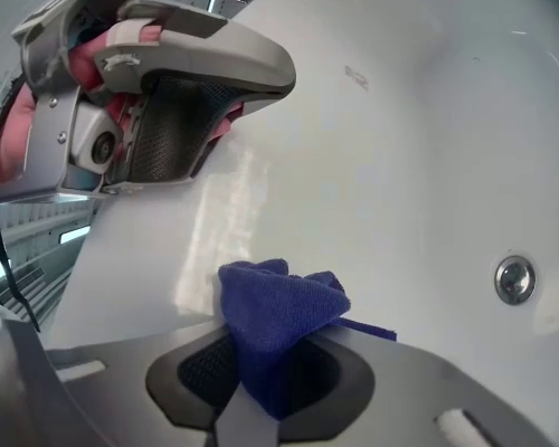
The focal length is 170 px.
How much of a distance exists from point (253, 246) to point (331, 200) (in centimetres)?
10.7

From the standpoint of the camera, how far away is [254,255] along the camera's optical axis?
154 mm

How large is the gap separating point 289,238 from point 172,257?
0.367ft

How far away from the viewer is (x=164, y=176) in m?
0.091

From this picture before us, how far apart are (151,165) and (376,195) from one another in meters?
0.261

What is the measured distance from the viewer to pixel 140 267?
11.8 cm

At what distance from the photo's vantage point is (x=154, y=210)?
12.9cm

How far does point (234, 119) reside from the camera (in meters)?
0.114

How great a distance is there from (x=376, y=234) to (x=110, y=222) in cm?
30.5

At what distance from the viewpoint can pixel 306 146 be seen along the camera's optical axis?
0.195m

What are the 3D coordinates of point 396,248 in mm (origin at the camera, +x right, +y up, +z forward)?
(176, -36, 227)

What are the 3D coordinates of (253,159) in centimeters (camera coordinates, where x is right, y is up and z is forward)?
(-2.7, 6.7, 16.8)

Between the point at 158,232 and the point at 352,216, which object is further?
the point at 352,216

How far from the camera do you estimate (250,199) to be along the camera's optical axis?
0.162 meters

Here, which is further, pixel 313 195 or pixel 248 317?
pixel 313 195

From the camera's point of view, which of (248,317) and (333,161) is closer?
(248,317)

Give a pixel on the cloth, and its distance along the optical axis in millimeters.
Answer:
(276, 302), 80 millimeters

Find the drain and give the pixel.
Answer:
(512, 281)

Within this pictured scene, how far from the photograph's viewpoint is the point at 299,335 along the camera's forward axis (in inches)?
2.89
